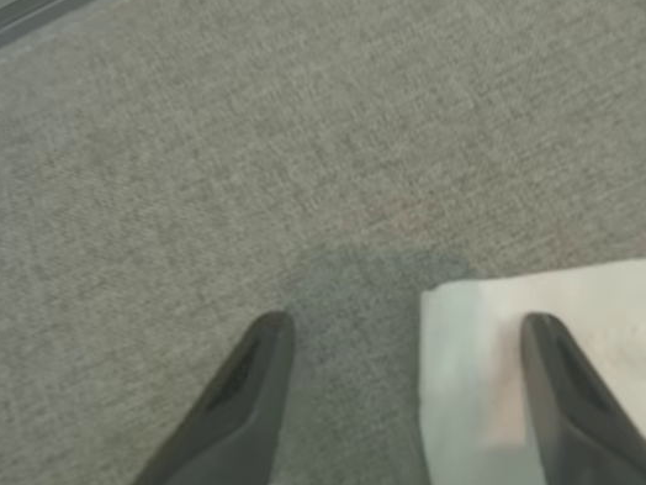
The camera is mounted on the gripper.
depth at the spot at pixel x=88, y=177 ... 5 in
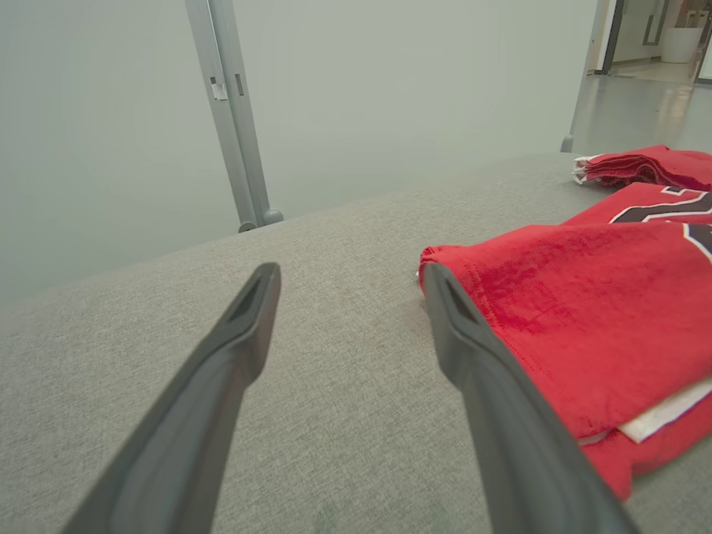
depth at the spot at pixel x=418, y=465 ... 7 in
